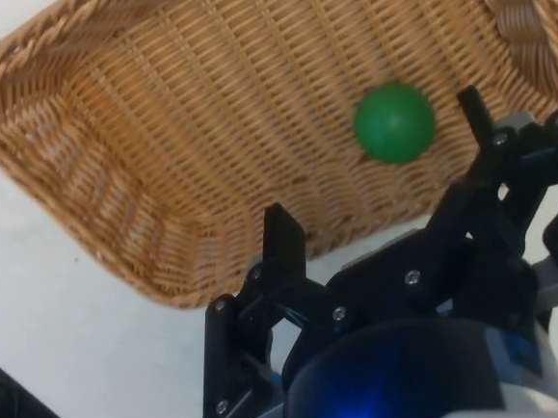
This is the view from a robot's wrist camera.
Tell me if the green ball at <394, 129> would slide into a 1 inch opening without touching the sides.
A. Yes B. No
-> B
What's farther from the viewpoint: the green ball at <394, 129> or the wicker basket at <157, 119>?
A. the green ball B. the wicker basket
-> B
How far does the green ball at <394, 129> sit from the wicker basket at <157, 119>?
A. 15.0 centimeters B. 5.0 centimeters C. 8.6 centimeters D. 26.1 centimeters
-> A
